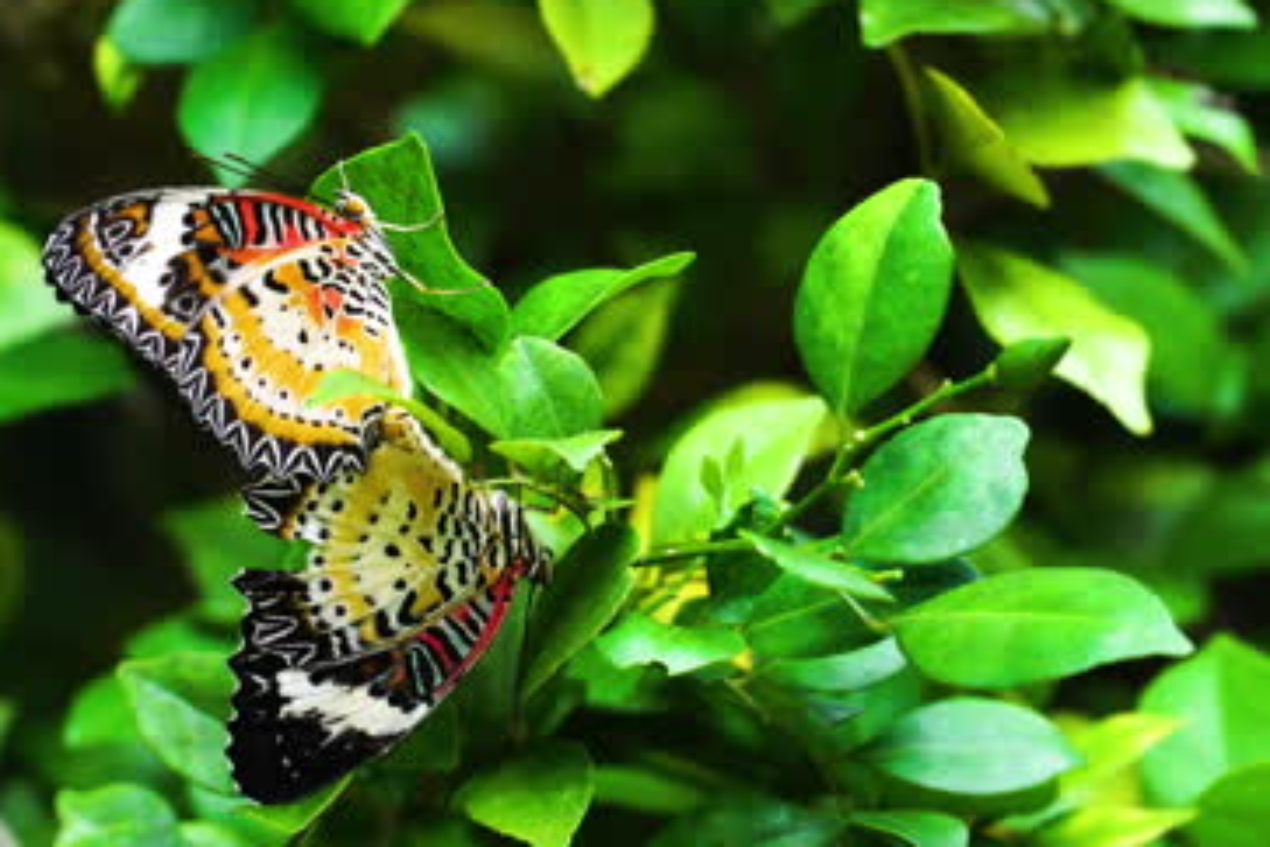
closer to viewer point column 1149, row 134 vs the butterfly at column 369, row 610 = the butterfly at column 369, row 610
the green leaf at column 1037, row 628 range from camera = 39.2 centimeters
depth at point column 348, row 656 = 39.5 centimeters
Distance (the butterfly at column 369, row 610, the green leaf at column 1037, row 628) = 9.4 centimeters
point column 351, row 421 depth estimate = 39.4 centimeters
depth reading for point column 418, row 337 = 40.5 centimeters
